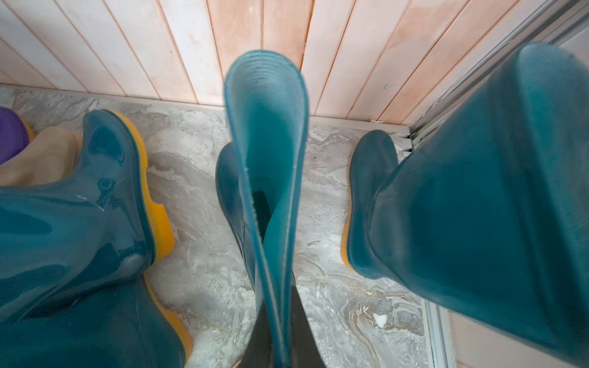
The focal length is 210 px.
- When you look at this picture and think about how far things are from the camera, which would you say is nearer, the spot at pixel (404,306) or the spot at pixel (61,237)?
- The spot at pixel (61,237).
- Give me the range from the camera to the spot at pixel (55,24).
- 30.8 centimetres.
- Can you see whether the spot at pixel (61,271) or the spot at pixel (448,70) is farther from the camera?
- The spot at pixel (448,70).
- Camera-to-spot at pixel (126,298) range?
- 24.9 centimetres.
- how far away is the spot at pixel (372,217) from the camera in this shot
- 27.5 centimetres.
